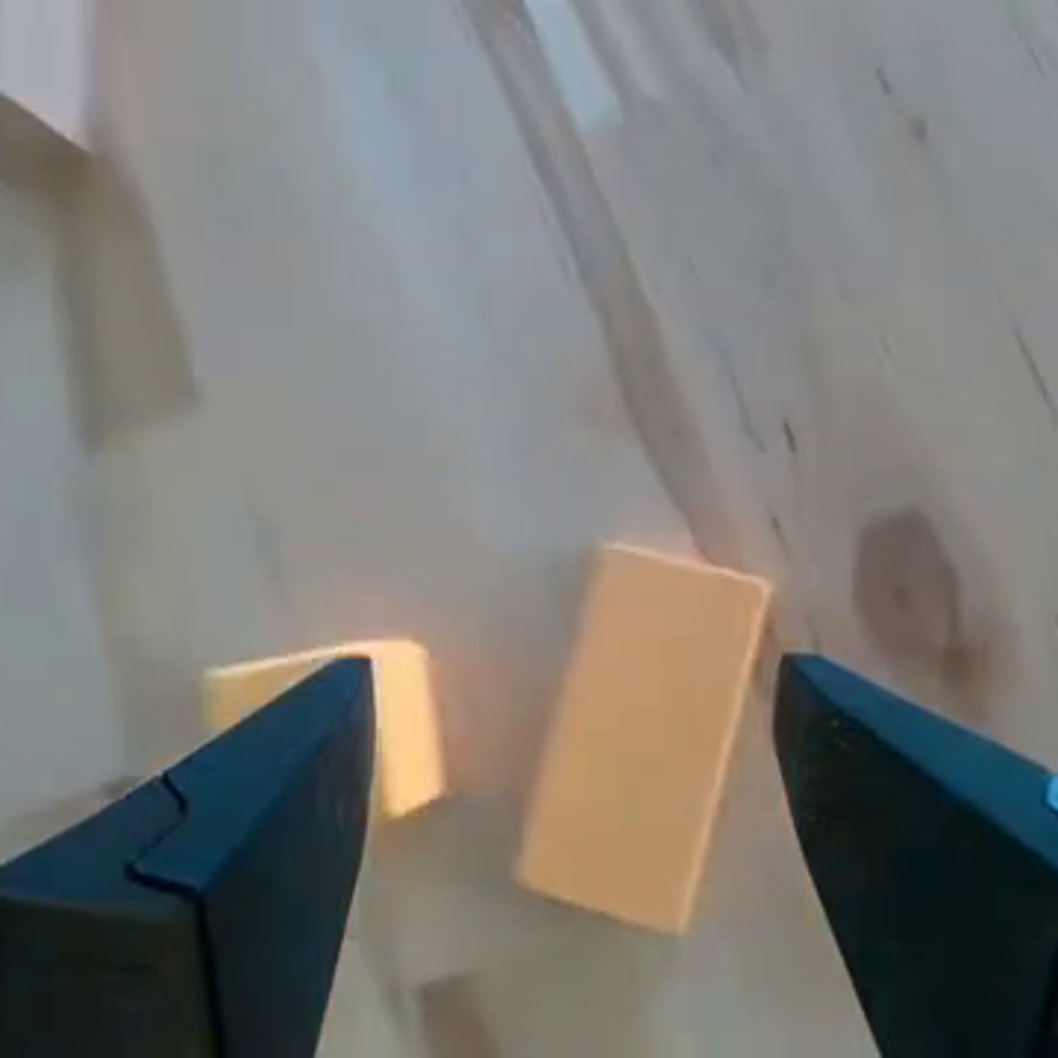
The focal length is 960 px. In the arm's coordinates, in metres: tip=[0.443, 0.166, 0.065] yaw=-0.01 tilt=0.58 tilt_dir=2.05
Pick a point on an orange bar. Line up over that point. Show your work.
Orange bar: pixel (645, 733)
Going straight down, the gripper lands at: (645, 689)
Offset right in the picture ≈ 0.000 m
Offset up in the picture ≈ -0.006 m
Picture right, in the arm's axes = (cos(yaw), sin(yaw)) = (cos(-0.01), sin(-0.01)) = (1.000, -0.010)
Picture up, in the arm's axes = (-sin(yaw), cos(yaw)) = (0.010, 1.000)
Move = offset right × picture right + offset up × picture up = 0.000 × (1.000, -0.010) + (-0.006) × (0.010, 1.000) = (0.000, -0.006) m
Target = tip + move = (0.443, 0.166) + (0.000, -0.006) = (0.443, 0.160) m
Length of the move = √(0.000² + (-0.006)²) = 0.006 m
Lined up before the move (within 0.02 m)? 0.006 < 0.02, so yes
